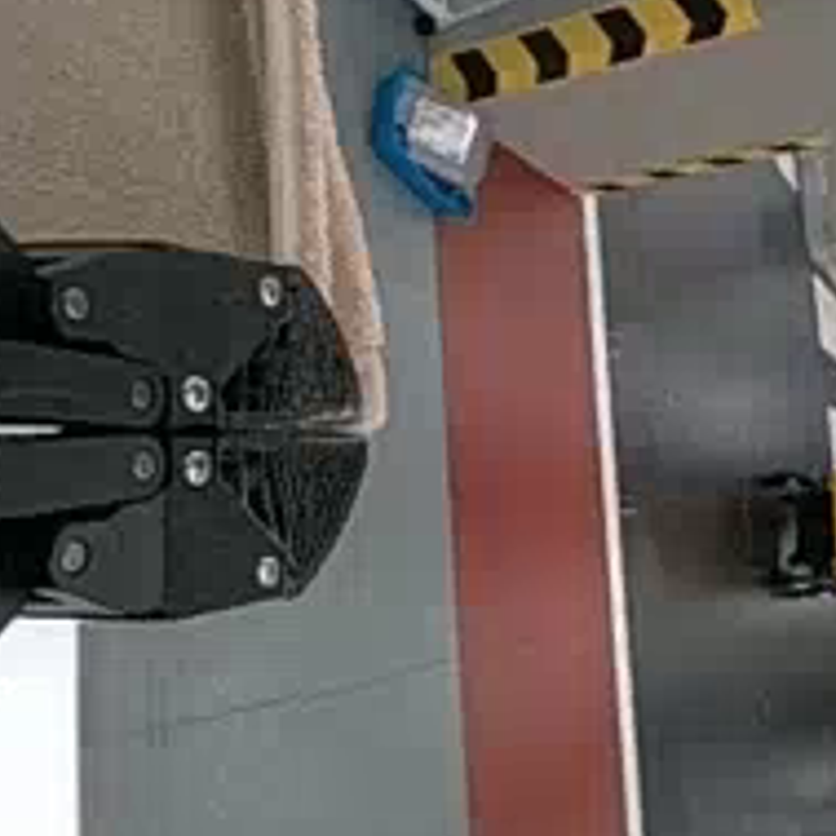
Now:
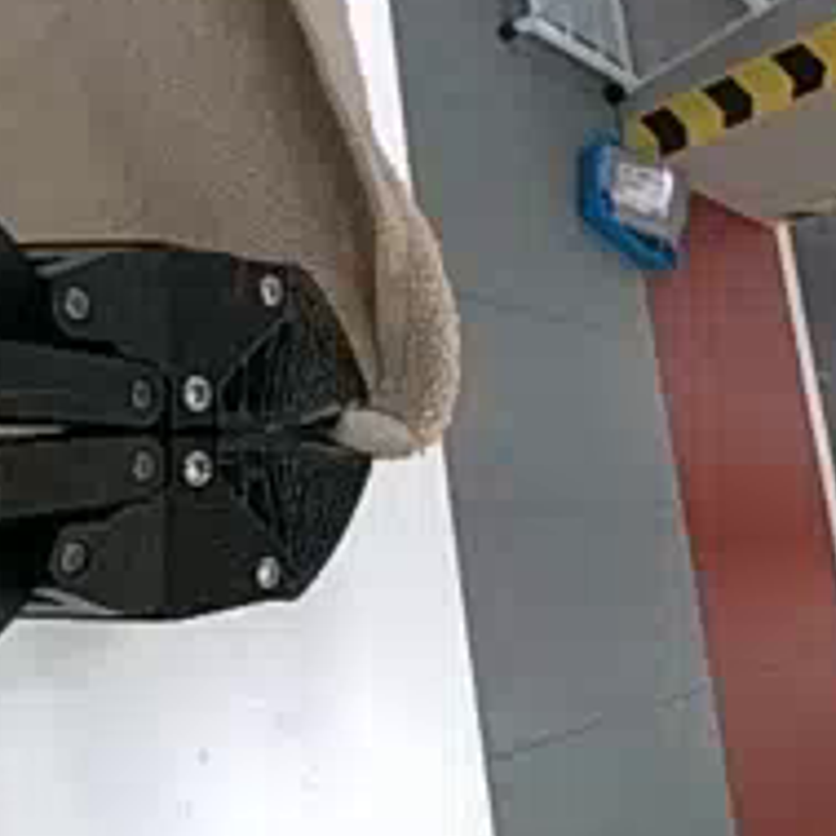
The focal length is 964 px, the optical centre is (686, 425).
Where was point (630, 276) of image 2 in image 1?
[420, 220]
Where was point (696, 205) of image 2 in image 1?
[499, 157]
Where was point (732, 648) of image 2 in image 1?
[484, 619]
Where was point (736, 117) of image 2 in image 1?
[550, 73]
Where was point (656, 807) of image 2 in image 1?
[381, 780]
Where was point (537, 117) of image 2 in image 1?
[333, 31]
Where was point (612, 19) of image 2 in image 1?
out of view
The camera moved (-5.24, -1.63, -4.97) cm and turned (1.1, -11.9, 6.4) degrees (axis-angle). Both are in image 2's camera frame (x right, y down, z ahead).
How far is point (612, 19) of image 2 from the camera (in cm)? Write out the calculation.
Same point in image 1: out of view, so can't triangulate
Depth ≈ 238.4 cm
